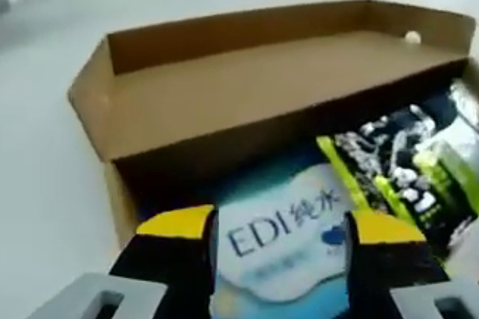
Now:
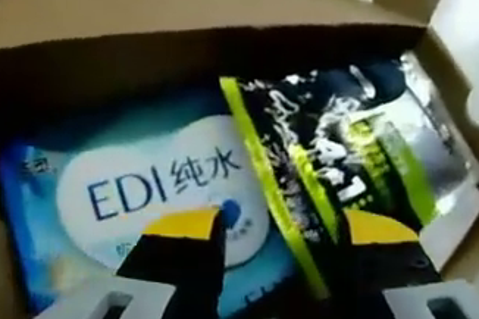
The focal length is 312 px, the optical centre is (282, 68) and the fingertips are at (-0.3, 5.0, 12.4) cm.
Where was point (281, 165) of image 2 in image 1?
[370, 193]
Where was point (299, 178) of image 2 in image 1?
[385, 201]
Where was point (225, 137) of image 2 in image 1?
[327, 180]
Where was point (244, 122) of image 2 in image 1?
[340, 167]
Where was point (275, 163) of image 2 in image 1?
[366, 193]
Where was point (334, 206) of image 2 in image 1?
[413, 217]
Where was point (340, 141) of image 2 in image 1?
[411, 167]
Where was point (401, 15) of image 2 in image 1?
[446, 50]
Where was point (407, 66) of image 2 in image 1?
[457, 94]
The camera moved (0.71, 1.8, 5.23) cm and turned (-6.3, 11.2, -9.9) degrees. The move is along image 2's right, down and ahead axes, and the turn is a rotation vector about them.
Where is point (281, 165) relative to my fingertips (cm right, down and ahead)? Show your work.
Same point in image 1: (370, 193)
Lens distortion: too large to triangulate
Estimated depth ≈ 13.8 cm
Right of the camera = (x − centre x) × depth ÷ focal length = (281 − 282) × 13.8 ÷ 312 = 0.0 cm
Down from the camera = (y − centre y) × depth ÷ focal length = (165 − 68) × 13.8 ÷ 312 = 4.3 cm
From the fingertips = (right, down, depth) − fingertips = (0.0, 4.3, 13.8) − (-0.3, 5.0, 12.4) = (0.3, -0.7, 1.4) cm
Between the fingers? maybe
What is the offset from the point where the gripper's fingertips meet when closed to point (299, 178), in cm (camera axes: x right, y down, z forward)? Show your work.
Same point in image 1: (385, 201)
Lens distortion: too large to triangulate
Estimated depth ≈ 13.8 cm
Right of the camera ≈ 0.8 cm
Down from the camera ≈ 5.1 cm
From the fingertips = (right, down, depth) − fingertips = (0.8, 5.1, 13.8) − (-0.3, 5.0, 12.4) = (1.1, 0.1, 1.4) cm
Between the fingers? maybe
